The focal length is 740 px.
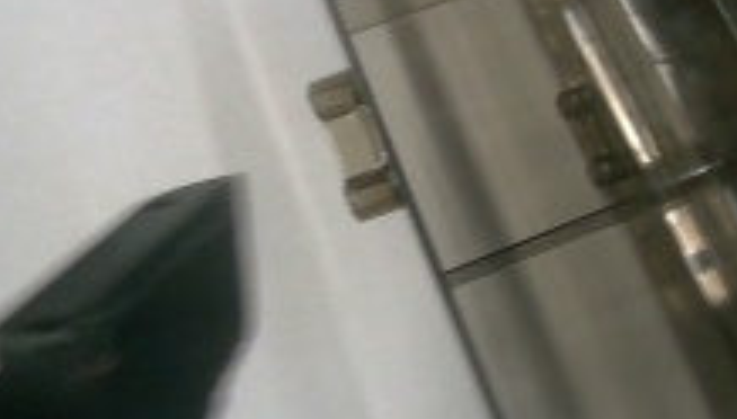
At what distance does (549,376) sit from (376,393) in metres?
0.053

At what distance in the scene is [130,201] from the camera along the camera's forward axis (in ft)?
0.828

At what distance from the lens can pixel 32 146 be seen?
0.261 metres

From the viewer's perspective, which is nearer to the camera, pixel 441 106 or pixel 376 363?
pixel 376 363

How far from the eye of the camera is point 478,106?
25.5 centimetres

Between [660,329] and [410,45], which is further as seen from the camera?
[410,45]

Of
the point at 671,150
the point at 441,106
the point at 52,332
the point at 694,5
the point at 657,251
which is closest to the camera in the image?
the point at 52,332

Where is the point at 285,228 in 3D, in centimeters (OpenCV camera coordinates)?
(-2.6, 0.6, 24.6)

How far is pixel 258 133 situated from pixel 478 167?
0.247 feet

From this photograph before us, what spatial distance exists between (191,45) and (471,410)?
158mm

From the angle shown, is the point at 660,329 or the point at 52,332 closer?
the point at 52,332

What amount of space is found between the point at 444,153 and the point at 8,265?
0.141m

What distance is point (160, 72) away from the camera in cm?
26.6

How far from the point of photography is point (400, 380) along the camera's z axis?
22.9 cm

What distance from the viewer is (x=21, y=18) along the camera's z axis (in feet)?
0.906

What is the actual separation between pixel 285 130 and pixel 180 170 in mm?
36

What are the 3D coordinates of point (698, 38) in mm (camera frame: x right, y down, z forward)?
(78, -40, 163)

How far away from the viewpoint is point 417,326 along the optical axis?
0.767 ft

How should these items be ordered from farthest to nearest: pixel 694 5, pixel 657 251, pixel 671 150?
pixel 657 251, pixel 671 150, pixel 694 5

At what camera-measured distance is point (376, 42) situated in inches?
10.42

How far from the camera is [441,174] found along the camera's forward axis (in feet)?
0.814

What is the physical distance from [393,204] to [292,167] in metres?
0.097

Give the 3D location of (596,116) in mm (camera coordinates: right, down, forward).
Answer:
(74, -30, 231)
